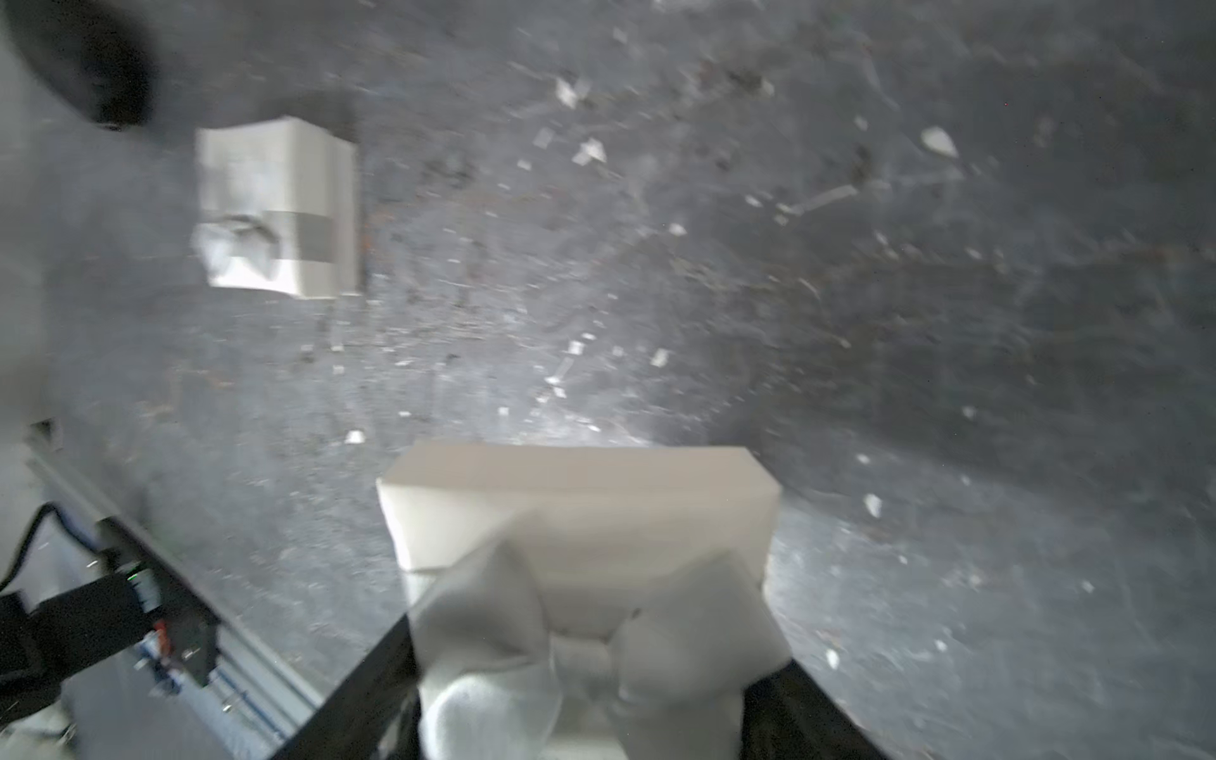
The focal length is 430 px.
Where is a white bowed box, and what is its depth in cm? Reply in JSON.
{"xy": [276, 233], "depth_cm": 19.6}
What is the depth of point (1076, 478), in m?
0.119
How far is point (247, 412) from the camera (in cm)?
29.7
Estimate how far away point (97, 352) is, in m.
0.396
